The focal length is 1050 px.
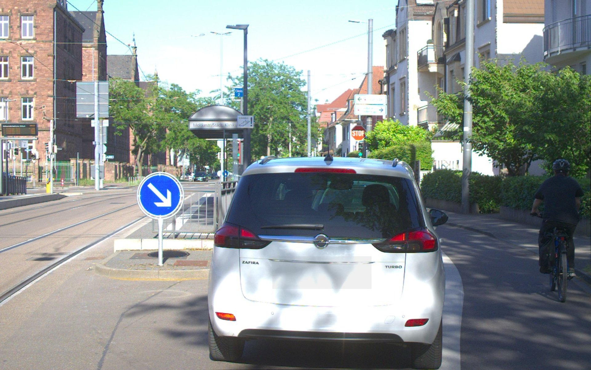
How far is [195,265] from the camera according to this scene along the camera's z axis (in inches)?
595

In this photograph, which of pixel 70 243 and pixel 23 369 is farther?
pixel 70 243

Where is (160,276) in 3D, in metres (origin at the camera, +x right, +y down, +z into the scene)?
(-1.82, 1.29, 14.45)

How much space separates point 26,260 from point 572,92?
51.0 ft

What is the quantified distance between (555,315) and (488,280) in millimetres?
3485

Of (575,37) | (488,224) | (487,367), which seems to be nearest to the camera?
(487,367)

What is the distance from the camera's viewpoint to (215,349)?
26.1 feet

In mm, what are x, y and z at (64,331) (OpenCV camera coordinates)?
(-2167, 1413, 9973)

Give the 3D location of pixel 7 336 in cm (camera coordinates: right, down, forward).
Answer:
(-260, 140, 959)

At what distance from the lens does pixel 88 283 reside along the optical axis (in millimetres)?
14395

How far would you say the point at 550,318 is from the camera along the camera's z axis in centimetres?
1147

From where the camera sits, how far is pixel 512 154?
121 ft

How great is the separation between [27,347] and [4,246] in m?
12.0

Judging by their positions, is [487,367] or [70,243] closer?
[487,367]

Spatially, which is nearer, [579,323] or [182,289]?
[579,323]

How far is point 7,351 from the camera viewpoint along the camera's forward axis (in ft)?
29.0

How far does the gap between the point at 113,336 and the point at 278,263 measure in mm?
2732

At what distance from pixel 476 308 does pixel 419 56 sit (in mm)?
55763

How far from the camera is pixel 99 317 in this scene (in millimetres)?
10846

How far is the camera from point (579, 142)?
30.4 metres

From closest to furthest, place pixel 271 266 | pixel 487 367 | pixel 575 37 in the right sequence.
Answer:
1. pixel 271 266
2. pixel 487 367
3. pixel 575 37

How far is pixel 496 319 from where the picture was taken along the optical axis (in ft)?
37.1

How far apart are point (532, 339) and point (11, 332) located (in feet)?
16.0
